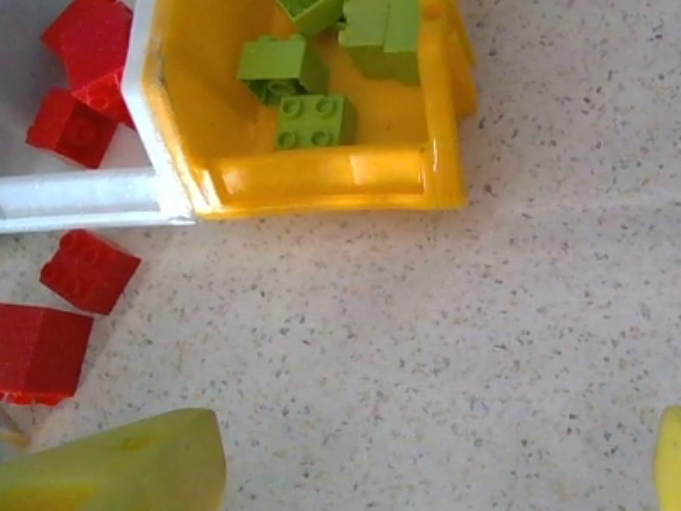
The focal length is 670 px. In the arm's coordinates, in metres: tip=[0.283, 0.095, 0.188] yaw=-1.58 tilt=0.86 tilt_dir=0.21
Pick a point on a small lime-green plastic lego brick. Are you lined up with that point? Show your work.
Small lime-green plastic lego brick: pixel (310, 120)
Spot straight below the gripper: (551, 448)
Error right in the image ~ -0.094 m
Error up in the image ~ 0.139 m
Image right, in the arm's axes = (cos(yaw), sin(yaw)) = (cos(-1.58), sin(-1.58)) = (-0.009, -1.000)
Image up, in the arm's axes = (-sin(yaw), cos(yaw)) = (1.000, -0.009)
Move = error right * image right + error up * image up = -0.094 * (-0.009, -1.000) + 0.139 * (1.000, -0.009) = (0.140, 0.093) m
Target = tip + move = (0.283, 0.095) + (0.140, 0.093) = (0.423, 0.188) m
Length of the move = sqrt(0.140**2 + 0.093**2) = 0.168 m
Lined up (within 0.02 m)? 0.168 >= 0.02, so no
